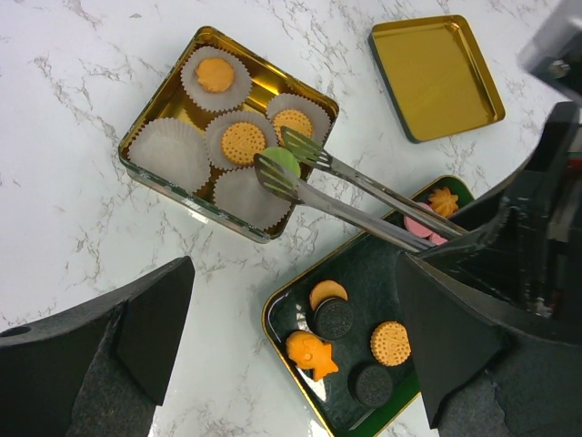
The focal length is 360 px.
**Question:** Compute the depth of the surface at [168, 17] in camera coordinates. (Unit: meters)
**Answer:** Roughly 0.414 m from the viewpoint.

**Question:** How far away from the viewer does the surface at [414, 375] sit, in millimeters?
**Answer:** Roughly 407 mm from the viewpoint.

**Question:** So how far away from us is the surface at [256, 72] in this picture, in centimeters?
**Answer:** About 39.4 cm from the camera.

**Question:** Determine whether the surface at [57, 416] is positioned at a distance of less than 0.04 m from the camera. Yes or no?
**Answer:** No.

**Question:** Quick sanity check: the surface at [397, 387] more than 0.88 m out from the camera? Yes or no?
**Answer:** No.

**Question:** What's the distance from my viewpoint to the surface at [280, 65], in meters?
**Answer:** Estimated at 0.444 m.

